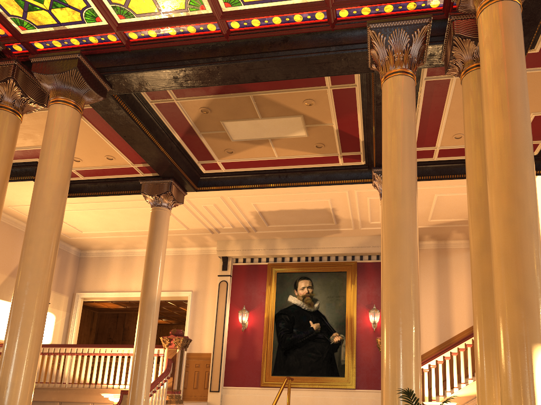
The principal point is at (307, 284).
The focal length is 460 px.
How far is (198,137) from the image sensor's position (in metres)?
7.66

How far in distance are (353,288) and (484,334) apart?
8491 millimetres

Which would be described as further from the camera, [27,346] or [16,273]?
[16,273]

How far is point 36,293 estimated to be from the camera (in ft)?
16.1

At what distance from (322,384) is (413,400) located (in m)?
8.82

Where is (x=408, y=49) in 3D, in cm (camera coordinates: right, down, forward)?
(102, -245, 479)

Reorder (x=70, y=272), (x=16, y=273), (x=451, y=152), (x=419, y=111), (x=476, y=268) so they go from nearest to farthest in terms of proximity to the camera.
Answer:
(x=476, y=268)
(x=419, y=111)
(x=451, y=152)
(x=16, y=273)
(x=70, y=272)

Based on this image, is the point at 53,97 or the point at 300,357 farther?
the point at 300,357

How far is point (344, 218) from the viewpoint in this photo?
11.3 meters

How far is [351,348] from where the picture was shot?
1217 cm

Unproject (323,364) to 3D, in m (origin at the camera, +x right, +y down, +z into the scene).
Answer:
(0.48, 2.13, 12.23)

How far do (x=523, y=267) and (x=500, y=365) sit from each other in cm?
72

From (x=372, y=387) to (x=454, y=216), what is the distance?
474 cm

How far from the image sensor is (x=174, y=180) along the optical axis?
27.8ft

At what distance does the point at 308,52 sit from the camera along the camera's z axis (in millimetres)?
5326

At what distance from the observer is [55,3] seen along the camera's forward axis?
5032 millimetres

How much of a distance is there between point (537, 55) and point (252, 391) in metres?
9.78

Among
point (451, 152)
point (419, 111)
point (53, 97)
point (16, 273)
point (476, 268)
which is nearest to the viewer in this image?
point (476, 268)

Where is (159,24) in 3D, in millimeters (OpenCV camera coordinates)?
(-1717, -2968, 5240)

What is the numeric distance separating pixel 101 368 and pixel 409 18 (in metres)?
8.28

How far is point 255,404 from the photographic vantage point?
12.2m

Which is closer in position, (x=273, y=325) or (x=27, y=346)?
(x=27, y=346)

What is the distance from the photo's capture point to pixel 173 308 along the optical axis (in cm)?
1550
